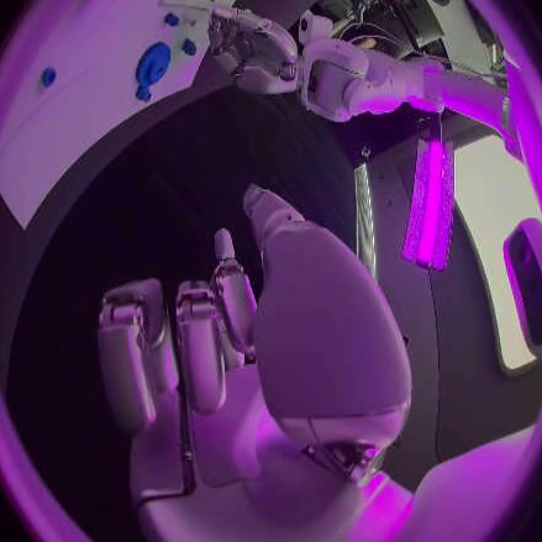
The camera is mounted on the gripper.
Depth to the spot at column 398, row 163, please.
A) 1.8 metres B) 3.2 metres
A) 1.8 metres

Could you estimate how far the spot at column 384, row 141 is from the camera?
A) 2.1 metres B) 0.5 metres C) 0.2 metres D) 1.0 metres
A) 2.1 metres

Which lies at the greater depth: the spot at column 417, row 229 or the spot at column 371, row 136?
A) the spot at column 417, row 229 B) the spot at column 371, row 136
B) the spot at column 371, row 136

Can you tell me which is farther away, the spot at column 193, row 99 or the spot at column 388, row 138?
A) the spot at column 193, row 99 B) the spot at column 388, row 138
B) the spot at column 388, row 138

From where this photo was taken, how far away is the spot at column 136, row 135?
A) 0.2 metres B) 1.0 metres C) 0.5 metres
A) 0.2 metres

